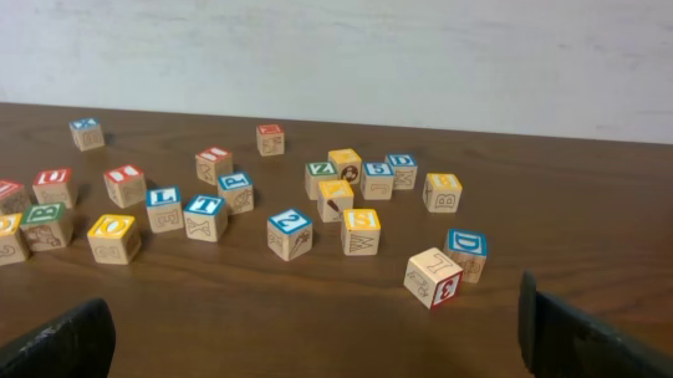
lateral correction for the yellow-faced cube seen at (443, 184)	right
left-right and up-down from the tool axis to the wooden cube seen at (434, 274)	right 90mm, down 114mm
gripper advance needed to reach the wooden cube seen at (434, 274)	177mm
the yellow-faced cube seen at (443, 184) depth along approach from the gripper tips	301mm
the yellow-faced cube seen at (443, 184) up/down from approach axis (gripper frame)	down 95mm
